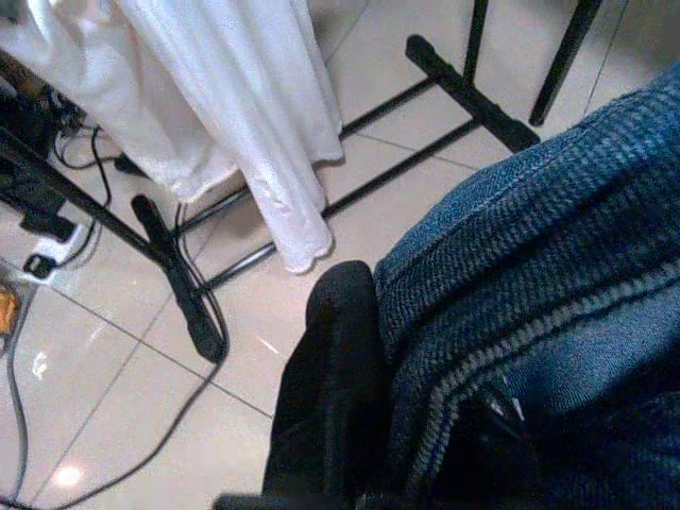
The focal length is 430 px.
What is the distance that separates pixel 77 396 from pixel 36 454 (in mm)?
102

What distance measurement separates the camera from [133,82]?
1.291ft

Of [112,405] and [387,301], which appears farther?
[112,405]

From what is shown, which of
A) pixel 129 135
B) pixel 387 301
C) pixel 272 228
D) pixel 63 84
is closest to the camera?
pixel 387 301

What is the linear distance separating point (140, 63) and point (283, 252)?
0.34 metres

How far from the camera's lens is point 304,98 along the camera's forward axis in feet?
2.12

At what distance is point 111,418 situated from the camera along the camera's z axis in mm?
707

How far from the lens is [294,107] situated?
633 mm

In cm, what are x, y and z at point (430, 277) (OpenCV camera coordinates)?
(1.3, 0.3, 6.5)

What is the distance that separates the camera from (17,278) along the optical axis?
2.753 ft

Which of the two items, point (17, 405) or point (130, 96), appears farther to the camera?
point (17, 405)

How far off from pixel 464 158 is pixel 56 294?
0.81 m

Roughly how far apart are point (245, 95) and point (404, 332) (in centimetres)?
45.5

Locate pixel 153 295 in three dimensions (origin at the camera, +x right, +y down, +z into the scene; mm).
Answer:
(-344, 74, 779)

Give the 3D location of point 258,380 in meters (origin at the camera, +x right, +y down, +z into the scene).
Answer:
(-0.137, 0.204, 0.699)

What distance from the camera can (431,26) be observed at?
92.0 centimetres

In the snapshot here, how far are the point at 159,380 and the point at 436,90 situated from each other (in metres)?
0.74

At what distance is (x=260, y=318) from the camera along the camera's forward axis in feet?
2.42

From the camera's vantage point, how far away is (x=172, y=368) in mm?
720

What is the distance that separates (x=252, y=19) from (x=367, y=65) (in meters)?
0.46

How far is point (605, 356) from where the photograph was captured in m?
0.10

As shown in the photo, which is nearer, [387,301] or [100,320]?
[387,301]

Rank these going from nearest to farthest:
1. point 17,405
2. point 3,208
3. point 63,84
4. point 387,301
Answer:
point 387,301 < point 63,84 < point 17,405 < point 3,208
